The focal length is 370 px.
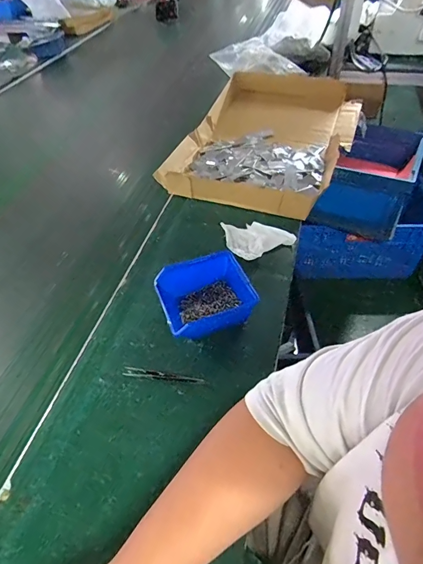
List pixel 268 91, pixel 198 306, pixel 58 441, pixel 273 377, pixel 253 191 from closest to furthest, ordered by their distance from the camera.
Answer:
1. pixel 273 377
2. pixel 58 441
3. pixel 198 306
4. pixel 253 191
5. pixel 268 91

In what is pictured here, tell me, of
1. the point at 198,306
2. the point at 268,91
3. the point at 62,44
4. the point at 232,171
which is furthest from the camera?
the point at 62,44

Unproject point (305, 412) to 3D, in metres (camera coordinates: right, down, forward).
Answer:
(0.094, 0.131, 0.374)

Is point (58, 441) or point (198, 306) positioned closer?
point (58, 441)

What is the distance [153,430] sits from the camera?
479 millimetres

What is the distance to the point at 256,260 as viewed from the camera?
686 millimetres

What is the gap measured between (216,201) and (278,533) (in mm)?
599

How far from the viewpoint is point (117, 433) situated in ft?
1.57

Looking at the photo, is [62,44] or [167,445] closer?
[167,445]

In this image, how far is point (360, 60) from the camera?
54.18 inches

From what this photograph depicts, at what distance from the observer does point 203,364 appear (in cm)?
53.9

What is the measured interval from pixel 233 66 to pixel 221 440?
1325mm

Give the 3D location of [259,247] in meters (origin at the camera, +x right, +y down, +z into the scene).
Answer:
(0.089, -0.063, 0.693)

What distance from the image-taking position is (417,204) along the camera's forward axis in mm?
1616

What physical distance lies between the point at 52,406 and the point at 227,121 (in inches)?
33.30

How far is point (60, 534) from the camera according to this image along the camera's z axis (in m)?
0.41

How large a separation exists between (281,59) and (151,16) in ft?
3.92

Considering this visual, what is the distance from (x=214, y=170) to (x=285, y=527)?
70.7 centimetres

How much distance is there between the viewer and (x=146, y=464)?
0.46m

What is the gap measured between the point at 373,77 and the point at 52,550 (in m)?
1.59

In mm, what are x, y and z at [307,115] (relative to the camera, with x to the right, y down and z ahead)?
(267, -463, 1037)

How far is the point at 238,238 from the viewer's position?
2.358ft

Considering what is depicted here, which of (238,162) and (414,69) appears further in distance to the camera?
(414,69)
